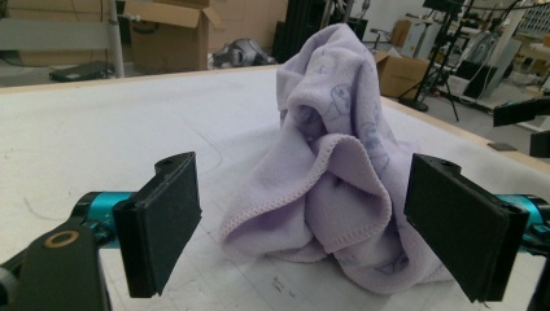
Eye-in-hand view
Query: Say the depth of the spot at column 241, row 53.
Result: About 2.437 m.
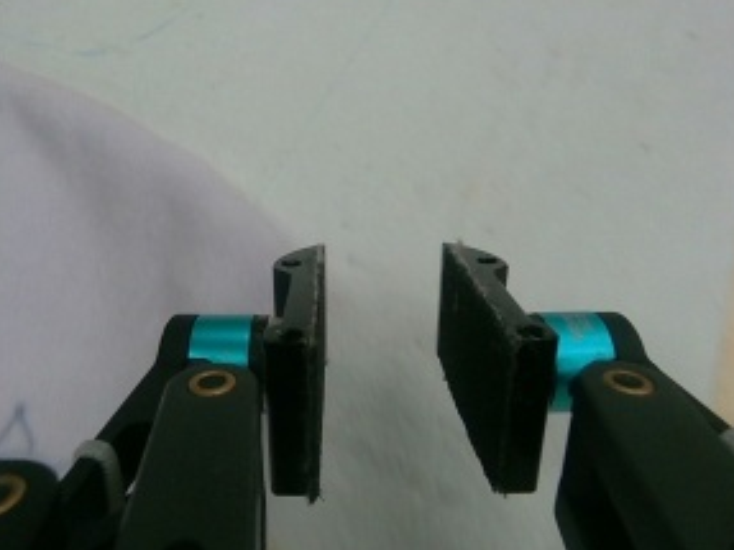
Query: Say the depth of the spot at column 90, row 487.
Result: About 0.060 m.
